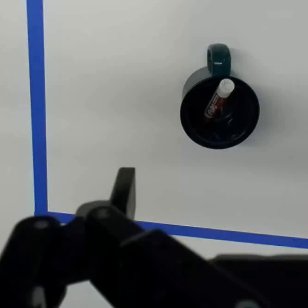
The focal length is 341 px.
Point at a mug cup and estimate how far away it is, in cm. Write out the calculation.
Pixel: (219, 144)
Edges: (180, 120), (245, 82)
Apparent span = √((245 − 180)² + (120 − 82)²) = 75 px
True span ≈ 9.6 cm
Depth = focal length × true span ÷ apparent span = 341 × 9.6 ÷ 75 = 43.6 cm
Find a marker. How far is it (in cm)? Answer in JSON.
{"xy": [217, 100], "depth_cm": 44.7}
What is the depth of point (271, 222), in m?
0.628
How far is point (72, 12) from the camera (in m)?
0.489
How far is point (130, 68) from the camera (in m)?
0.519
